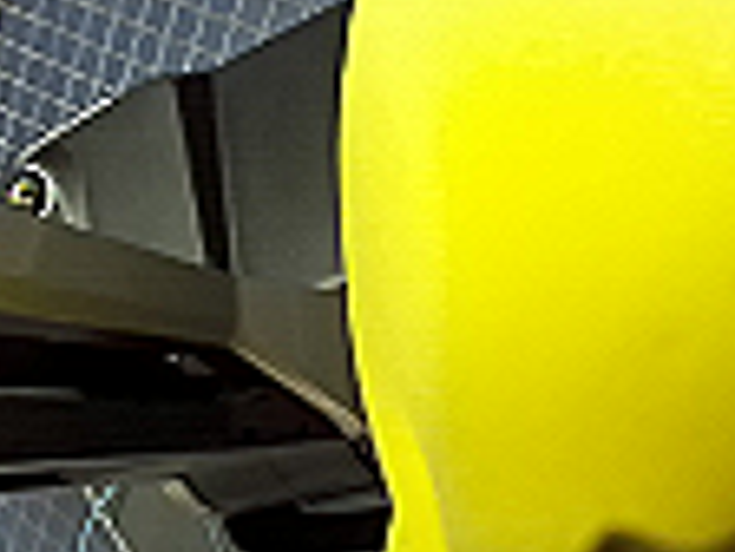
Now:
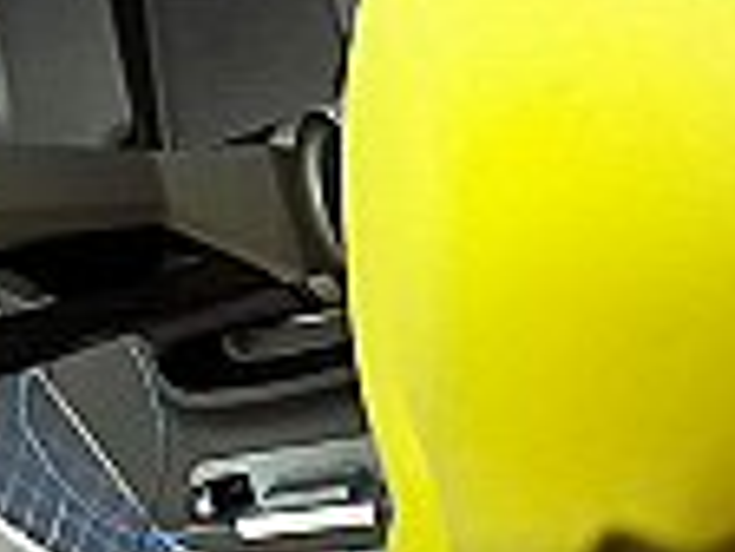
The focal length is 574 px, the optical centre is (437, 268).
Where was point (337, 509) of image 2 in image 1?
out of view
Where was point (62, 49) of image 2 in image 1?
[141, 198]
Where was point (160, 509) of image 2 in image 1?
out of view
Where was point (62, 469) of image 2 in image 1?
out of view
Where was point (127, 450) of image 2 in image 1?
out of view
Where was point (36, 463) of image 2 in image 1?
out of view
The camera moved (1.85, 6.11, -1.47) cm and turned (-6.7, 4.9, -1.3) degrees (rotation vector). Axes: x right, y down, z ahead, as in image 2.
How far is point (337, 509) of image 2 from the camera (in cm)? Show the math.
Same point in image 1: out of view, so can't triangulate
Estimated depth ≈ 38.8 cm
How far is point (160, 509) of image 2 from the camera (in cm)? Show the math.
Same point in image 1: out of view, so can't triangulate
Estimated depth ≈ 47.6 cm
